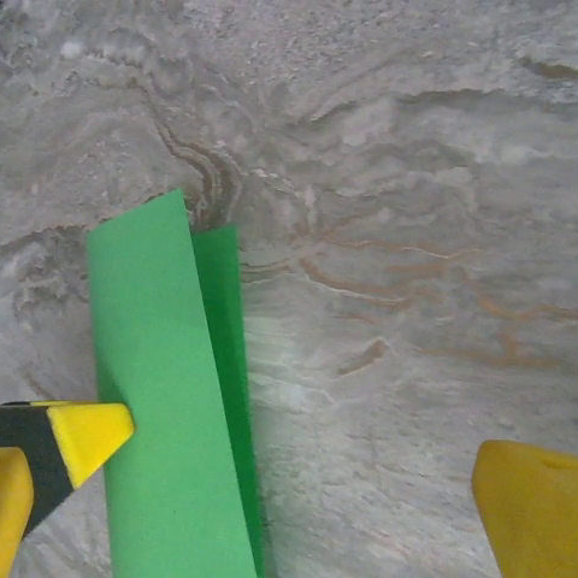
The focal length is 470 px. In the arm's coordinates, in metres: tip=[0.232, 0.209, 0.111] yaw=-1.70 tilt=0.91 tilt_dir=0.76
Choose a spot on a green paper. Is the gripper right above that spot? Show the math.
Green paper: at (175, 502)
Going straight down, the gripper lands at: (448, 404)
Error right in the image ≈ -0.106 m
Error up in the image ≈ -0.048 m
Image right, in the arm's axes = (cos(yaw), sin(yaw)) = (cos(-1.70), sin(-1.70)) = (-0.129, -0.992)
Image up, in the arm's axes = (-sin(yaw), cos(yaw)) = (0.992, -0.129)
Move = error right * image right + error up * image up = -0.106 * (-0.129, -0.992) + (-0.048) * (0.992, -0.129) = (-0.034, 0.111) m
Goal = tip + move = (0.232, 0.209) + (-0.034, 0.111) = (0.198, 0.320) m
Distance to move = sqrt((-0.034)^2 + 0.111^2) = 0.116 m
Lined up (within 0.02 m)? 0.116 >= 0.02, so no
